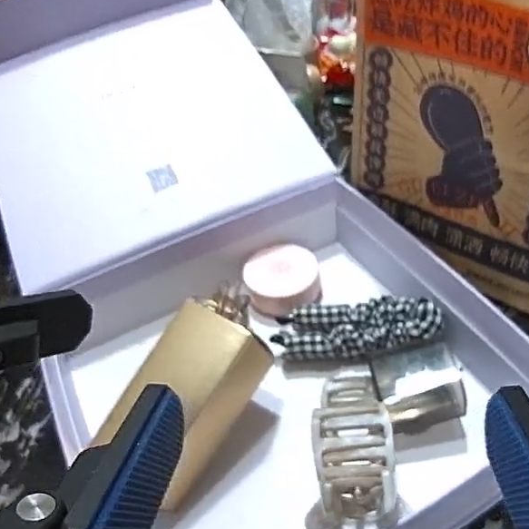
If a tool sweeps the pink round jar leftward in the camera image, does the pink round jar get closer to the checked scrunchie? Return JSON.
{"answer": "no"}

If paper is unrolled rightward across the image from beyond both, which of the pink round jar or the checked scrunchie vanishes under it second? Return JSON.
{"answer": "the checked scrunchie"}

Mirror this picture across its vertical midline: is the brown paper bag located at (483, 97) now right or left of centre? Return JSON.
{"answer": "left"}

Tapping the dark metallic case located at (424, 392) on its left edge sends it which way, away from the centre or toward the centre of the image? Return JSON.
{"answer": "away from the centre"}

